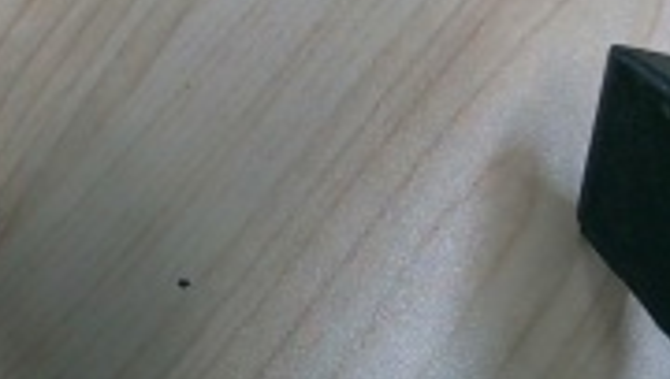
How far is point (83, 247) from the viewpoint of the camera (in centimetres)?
10.0

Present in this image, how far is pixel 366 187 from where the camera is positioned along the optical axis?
10.8 cm

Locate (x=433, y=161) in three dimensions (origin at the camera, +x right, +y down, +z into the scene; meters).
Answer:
(0.013, -0.004, 0.110)

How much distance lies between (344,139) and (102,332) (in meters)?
0.040

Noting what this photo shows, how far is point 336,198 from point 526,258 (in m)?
0.025

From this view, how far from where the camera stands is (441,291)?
0.343ft

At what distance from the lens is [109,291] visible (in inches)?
3.88

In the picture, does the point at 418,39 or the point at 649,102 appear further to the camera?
the point at 418,39

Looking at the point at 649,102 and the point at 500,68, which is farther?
the point at 500,68

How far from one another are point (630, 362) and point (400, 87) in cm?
4.5

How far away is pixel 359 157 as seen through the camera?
10.9cm

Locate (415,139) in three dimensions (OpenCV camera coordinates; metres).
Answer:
(0.010, -0.007, 0.111)

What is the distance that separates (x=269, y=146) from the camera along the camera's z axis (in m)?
0.108

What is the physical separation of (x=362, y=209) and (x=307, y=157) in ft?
0.033

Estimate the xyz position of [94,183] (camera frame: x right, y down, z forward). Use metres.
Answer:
(-0.031, -0.001, 0.103)

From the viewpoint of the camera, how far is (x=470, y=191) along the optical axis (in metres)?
0.110

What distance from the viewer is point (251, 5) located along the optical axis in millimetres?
115

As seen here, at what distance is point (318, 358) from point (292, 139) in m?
0.029

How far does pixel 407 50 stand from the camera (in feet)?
0.379

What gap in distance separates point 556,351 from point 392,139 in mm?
33
